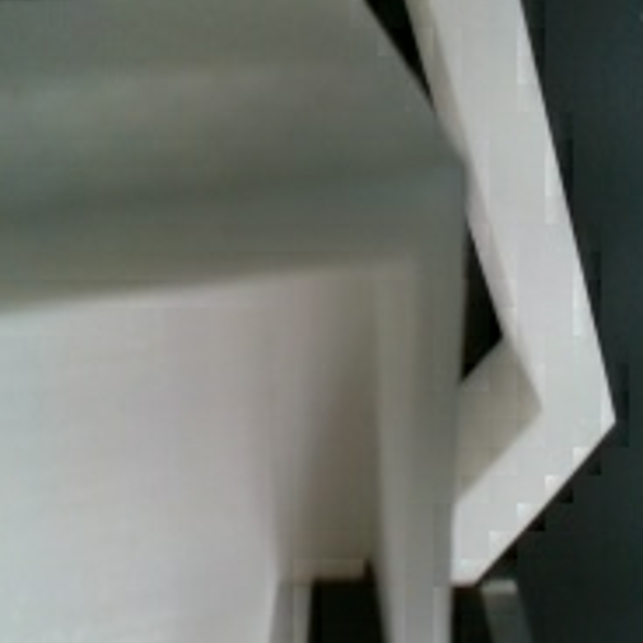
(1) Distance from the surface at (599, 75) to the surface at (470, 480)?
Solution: ~86 mm
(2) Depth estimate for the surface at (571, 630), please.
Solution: ~230 mm
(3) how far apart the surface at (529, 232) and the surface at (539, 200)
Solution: ~6 mm
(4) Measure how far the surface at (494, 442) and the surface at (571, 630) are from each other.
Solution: ~88 mm
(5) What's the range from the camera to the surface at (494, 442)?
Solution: ~179 mm
